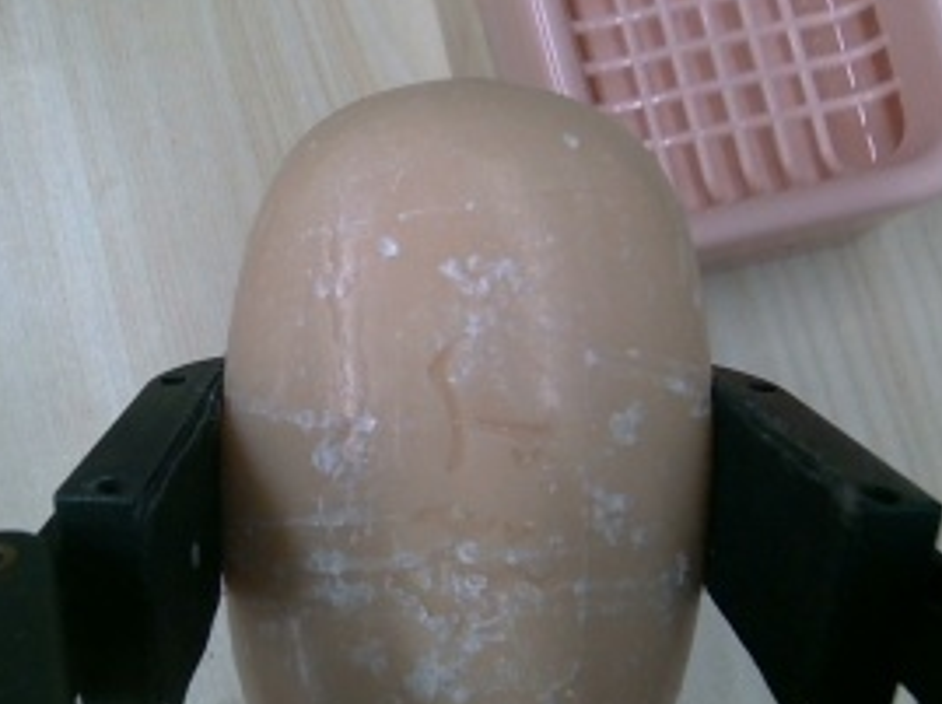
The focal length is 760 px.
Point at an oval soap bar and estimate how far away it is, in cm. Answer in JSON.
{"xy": [467, 436], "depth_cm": 7.1}
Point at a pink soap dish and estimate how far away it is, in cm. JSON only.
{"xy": [817, 92], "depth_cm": 15.9}
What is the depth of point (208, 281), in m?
0.180
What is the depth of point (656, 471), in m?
0.076
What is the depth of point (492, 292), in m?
0.072
